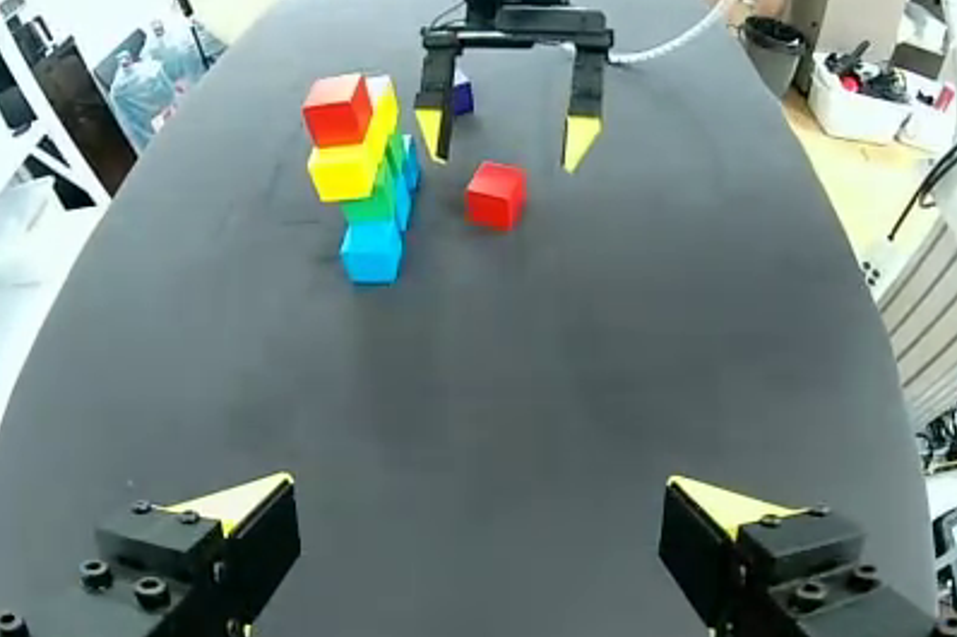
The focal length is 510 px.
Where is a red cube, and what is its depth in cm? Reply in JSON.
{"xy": [494, 193], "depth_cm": 32.3}
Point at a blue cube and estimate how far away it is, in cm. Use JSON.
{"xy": [371, 241], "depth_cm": 31.0}
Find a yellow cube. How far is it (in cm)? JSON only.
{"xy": [345, 169], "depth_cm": 26.9}
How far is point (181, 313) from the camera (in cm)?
33.2
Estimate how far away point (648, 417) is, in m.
0.257
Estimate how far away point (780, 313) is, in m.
0.282
